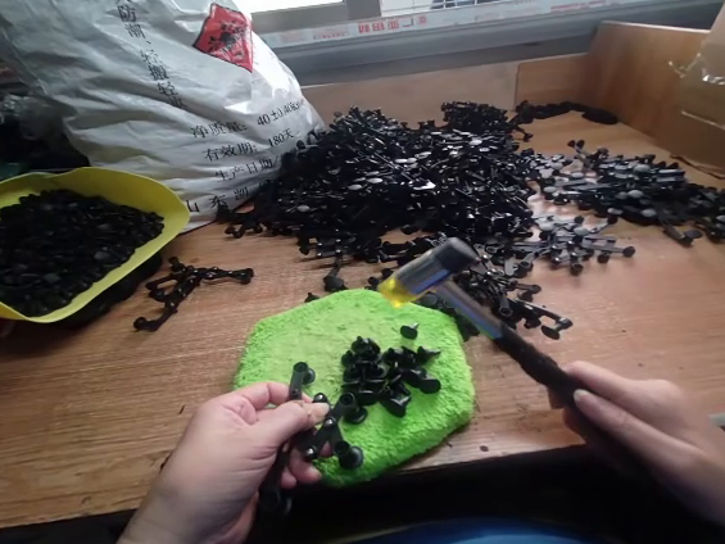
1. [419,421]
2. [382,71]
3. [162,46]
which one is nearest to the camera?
[419,421]

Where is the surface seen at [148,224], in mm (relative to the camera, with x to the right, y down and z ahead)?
(-277, -84, 520)

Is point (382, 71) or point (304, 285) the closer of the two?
point (304, 285)

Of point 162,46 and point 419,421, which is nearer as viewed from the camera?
point 419,421

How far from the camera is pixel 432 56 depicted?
0.774 m

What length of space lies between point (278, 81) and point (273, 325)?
45.7cm

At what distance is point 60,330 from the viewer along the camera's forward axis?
18.27 inches

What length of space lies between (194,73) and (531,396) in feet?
1.856

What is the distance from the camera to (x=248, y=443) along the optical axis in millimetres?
233

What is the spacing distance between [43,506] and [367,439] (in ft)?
0.777

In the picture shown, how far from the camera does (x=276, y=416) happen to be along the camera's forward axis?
25.2 centimetres

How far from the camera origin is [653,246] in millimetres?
437

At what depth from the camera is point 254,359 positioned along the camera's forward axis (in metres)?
0.351

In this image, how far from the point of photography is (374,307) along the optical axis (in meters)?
0.378

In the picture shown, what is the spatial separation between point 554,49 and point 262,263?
0.806 metres

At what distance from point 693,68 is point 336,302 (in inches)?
26.57

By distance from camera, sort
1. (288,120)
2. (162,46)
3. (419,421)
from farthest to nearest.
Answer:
1. (288,120)
2. (162,46)
3. (419,421)

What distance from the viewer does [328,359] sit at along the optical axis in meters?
0.342

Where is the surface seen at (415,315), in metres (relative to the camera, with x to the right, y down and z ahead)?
(0.047, 0.049, 0.367)

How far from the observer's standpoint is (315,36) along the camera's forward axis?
680mm

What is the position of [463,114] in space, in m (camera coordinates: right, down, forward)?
(0.188, -0.389, 0.701)

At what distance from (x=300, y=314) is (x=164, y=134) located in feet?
1.145

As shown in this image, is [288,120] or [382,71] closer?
[288,120]
